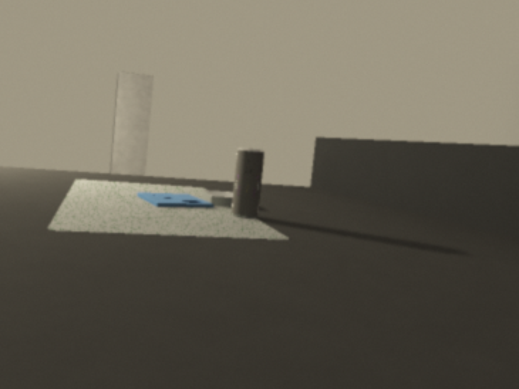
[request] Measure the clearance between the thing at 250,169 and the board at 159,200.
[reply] 0.06 metres
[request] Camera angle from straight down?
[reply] 84 degrees
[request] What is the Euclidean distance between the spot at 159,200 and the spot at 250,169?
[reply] 0.21 metres
